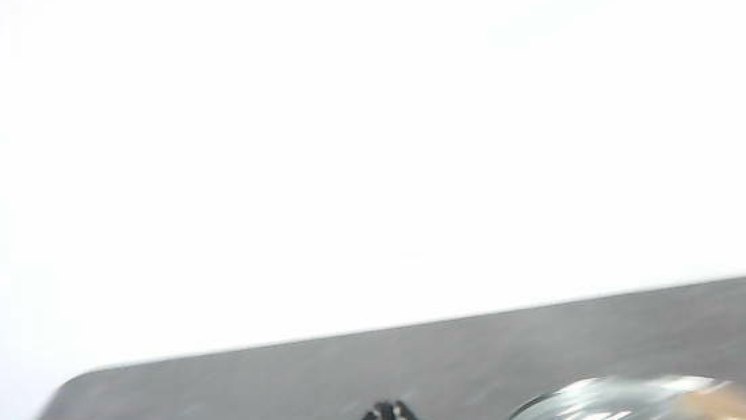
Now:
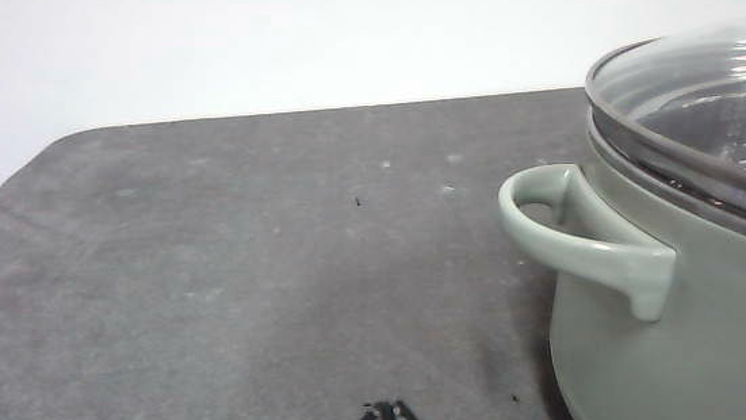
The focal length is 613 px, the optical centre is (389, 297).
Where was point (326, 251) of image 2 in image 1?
out of view
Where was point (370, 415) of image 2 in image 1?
on the gripper
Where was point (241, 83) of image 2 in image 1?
[224, 325]
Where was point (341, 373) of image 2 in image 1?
out of view
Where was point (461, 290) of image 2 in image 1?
out of view
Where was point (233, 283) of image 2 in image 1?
out of view
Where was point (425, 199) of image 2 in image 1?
out of view
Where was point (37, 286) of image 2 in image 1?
out of view
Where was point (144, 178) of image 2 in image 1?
out of view
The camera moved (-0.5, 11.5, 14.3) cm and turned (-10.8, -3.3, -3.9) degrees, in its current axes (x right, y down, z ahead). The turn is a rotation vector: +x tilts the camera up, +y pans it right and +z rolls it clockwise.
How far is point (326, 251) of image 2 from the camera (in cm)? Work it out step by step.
In image 1: out of view, so can't triangulate
Estimated depth ~ 45.1 cm
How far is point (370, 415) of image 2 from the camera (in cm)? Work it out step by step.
In image 1: it moves with the camera, so can't triangulate
Estimated depth ~ 12.1 cm
